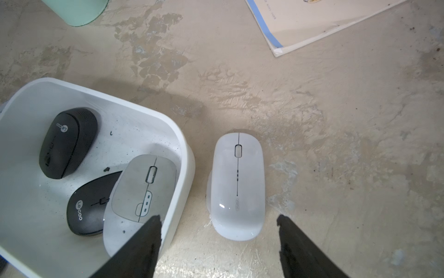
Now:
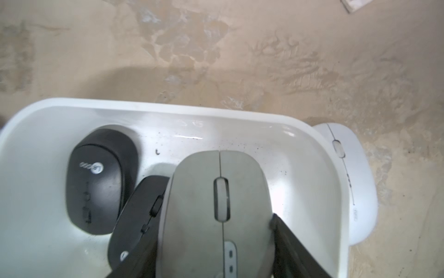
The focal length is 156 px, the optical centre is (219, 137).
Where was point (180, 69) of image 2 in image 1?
[150, 83]
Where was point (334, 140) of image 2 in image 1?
[237, 144]
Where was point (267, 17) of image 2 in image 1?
[215, 55]
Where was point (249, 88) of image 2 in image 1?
[192, 102]
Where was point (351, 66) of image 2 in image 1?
[271, 94]
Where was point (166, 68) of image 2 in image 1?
[141, 82]
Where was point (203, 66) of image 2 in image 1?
[165, 83]
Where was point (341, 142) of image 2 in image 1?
[242, 147]
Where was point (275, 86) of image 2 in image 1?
[211, 102]
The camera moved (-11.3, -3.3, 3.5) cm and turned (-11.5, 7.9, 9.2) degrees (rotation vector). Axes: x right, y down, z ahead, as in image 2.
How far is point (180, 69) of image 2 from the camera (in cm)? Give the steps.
Same point in image 1: (150, 83)
Lens distortion: small, but non-square pixels can throw off triangulation
Depth by eye ≈ 17.6 cm
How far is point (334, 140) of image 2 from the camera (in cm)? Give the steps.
Same point in image 1: (237, 144)
Lens distortion: small
Corrected for the turn = (237, 144) rotated by (11.5, -7.9, -9.2) degrees = (214, 111)
Disparity in x = 214 - 334 = -120 px
Pixels from centre = 214 - 219 = -5 px
Depth = (focal length * move right - pixels from centre * move ahead) / disparity = (156 * (-11.3) - (-5) * 3.5) / (-120) = (-1762.8 - (-17.5)) / (-120) = -1745.3 / (-120) = 14.5 cm
